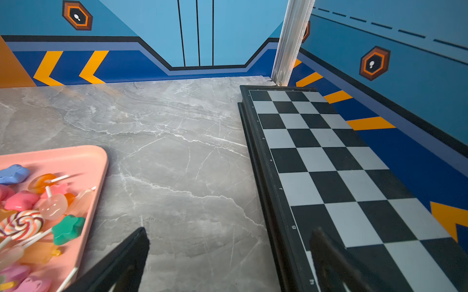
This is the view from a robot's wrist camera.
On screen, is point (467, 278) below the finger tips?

Yes

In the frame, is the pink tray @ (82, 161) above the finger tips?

Yes

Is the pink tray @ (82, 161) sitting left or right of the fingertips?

Left

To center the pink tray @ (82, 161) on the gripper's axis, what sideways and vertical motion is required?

Left by 19.2 cm, down by 2.8 cm

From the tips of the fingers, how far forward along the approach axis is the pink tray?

11.6 cm

